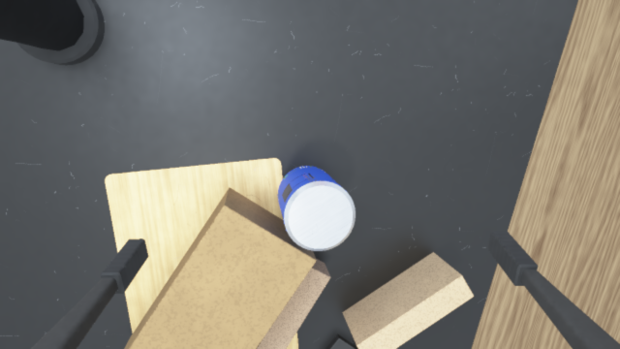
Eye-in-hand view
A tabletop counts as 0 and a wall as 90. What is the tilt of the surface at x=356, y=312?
About 90°.

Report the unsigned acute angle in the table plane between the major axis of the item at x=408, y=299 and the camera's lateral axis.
About 32°.

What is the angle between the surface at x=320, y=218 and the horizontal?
About 0°.

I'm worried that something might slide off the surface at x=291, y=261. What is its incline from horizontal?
About 0°.

